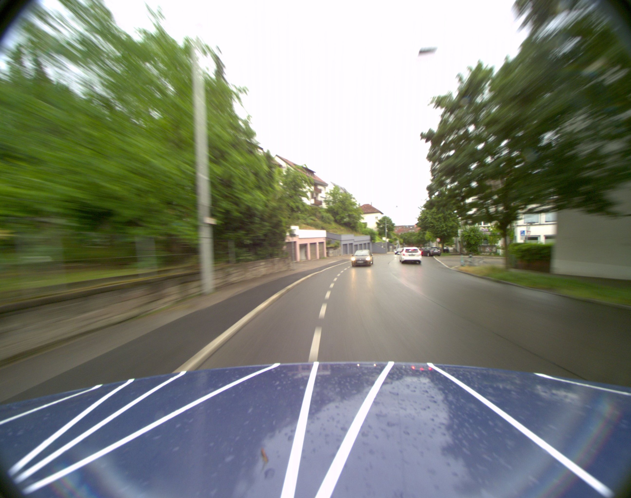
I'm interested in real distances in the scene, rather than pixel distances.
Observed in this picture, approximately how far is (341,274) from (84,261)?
1195cm

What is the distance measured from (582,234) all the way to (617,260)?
1.81 m

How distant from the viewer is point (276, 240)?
1463 centimetres

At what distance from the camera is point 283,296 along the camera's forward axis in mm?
7695

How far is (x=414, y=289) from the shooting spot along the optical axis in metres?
8.74

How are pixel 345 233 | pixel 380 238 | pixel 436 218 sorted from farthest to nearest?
pixel 380 238, pixel 345 233, pixel 436 218

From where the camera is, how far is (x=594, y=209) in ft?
28.6

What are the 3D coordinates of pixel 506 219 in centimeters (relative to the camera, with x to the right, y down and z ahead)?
(975, -163, 1140)

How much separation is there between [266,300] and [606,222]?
15351mm

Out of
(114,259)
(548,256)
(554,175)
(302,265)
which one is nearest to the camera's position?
(554,175)

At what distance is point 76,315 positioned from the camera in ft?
12.3

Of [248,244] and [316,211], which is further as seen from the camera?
[316,211]

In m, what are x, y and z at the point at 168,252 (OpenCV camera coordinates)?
(-6.92, 0.06, 10.34)

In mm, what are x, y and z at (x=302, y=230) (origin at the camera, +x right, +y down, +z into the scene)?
(-1710, -2586, 26812)

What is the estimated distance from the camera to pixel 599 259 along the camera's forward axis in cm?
1040

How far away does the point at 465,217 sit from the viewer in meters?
13.9

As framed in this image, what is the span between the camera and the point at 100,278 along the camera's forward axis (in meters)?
6.59

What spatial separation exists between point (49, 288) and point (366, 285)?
967 cm

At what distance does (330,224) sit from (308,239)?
1683 centimetres

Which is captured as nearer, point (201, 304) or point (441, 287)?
point (201, 304)

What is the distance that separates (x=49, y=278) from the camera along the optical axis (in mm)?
6358

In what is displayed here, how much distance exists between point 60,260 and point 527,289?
54.2 feet

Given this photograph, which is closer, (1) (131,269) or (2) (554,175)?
(2) (554,175)
